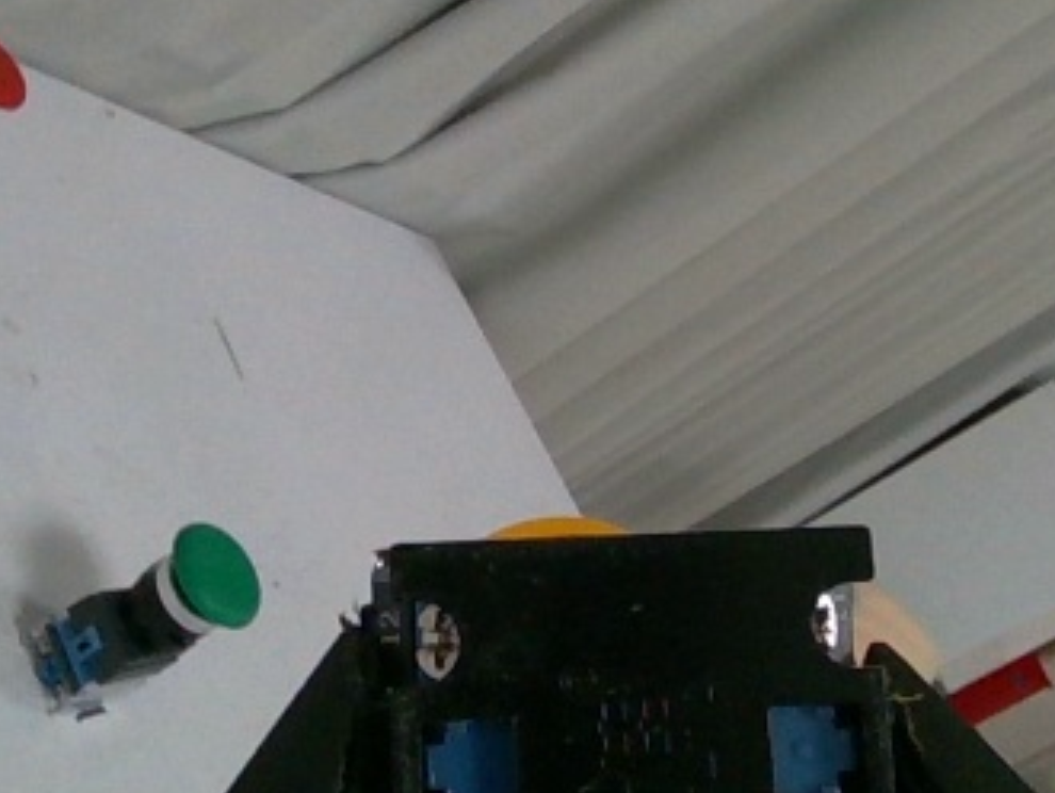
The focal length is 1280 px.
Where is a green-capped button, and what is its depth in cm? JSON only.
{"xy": [212, 570], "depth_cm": 43.0}
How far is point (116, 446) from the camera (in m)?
0.54
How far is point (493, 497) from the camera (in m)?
0.88
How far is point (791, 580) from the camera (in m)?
0.09
